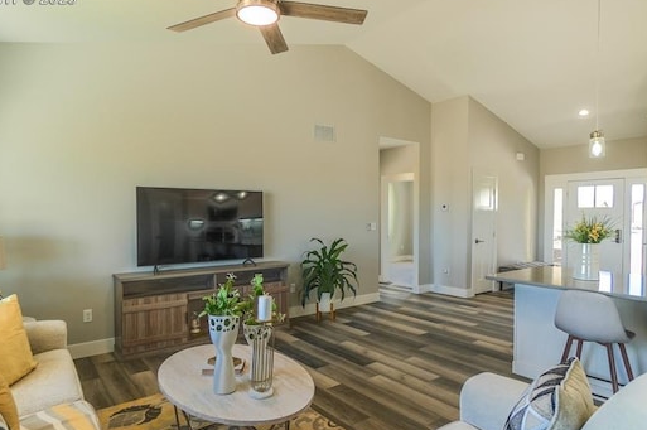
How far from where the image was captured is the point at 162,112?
4.31 metres

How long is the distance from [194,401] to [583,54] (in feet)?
18.7

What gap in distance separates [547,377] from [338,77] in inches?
200

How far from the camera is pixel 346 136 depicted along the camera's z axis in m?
5.81

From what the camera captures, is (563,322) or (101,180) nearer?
(563,322)

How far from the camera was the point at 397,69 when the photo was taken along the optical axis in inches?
243

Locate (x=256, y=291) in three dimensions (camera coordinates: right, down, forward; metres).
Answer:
(-0.36, 0.41, 2.12)

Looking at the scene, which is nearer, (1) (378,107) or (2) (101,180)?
(2) (101,180)

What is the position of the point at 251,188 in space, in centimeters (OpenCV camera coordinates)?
(-88, -32, 493)

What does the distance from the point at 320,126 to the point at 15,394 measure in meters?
4.41

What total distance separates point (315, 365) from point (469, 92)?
16.2 feet

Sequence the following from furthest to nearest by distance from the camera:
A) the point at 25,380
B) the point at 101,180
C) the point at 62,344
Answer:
the point at 101,180
the point at 62,344
the point at 25,380

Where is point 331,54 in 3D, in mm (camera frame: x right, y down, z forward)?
(108, -2228, 5645)

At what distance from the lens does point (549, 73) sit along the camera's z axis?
18.0 feet

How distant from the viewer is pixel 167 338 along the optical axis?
396 cm

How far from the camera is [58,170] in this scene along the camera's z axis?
3.76 meters

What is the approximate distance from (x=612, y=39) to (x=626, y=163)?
324cm

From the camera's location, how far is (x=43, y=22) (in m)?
3.36

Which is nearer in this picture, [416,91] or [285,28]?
[285,28]

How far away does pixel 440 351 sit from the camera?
400cm

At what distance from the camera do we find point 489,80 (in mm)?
5976

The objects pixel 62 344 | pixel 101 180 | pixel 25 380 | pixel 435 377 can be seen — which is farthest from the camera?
pixel 101 180

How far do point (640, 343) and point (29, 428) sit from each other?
371cm
